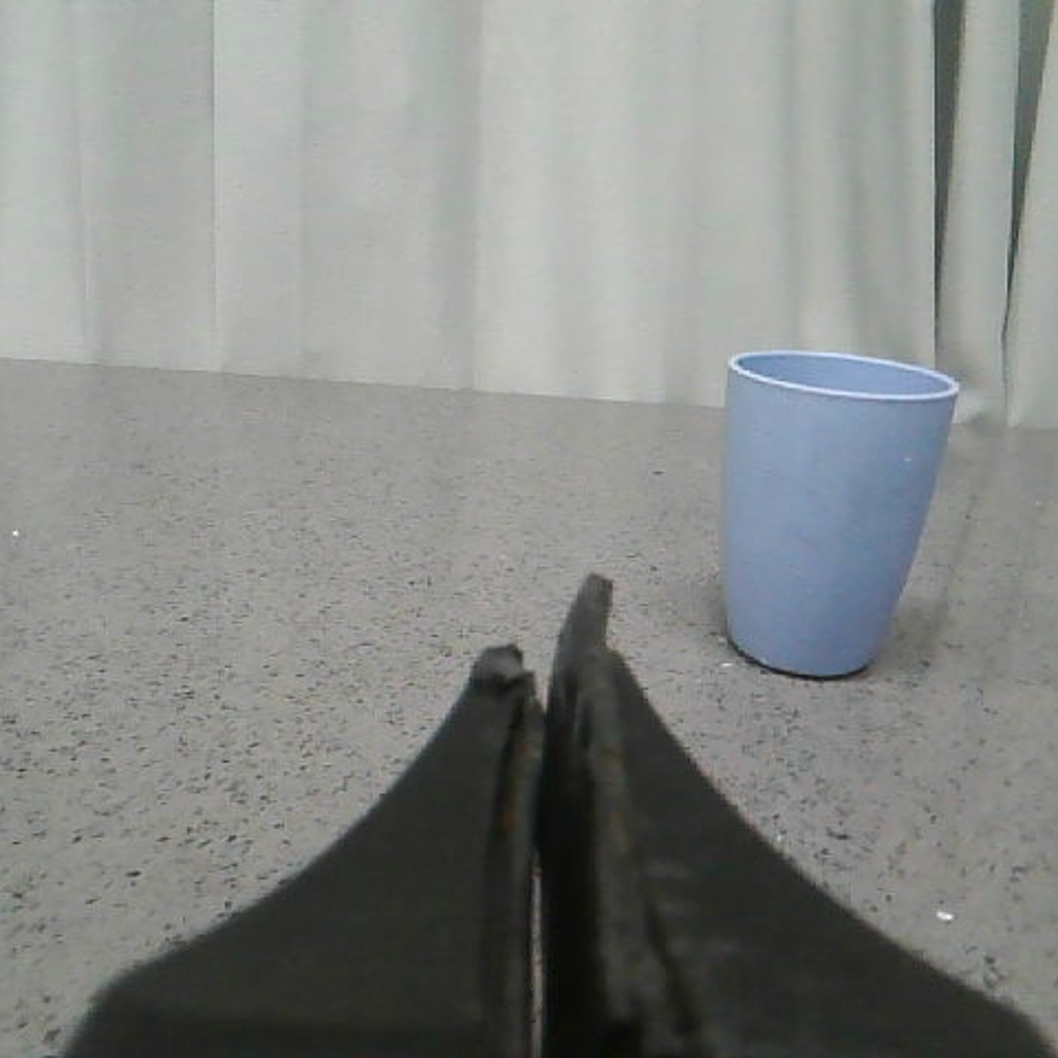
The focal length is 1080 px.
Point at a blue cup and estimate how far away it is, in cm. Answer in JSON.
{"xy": [836, 435], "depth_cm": 35.0}
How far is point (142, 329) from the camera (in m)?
0.78
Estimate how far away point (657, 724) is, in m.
0.10
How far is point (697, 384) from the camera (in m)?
0.81
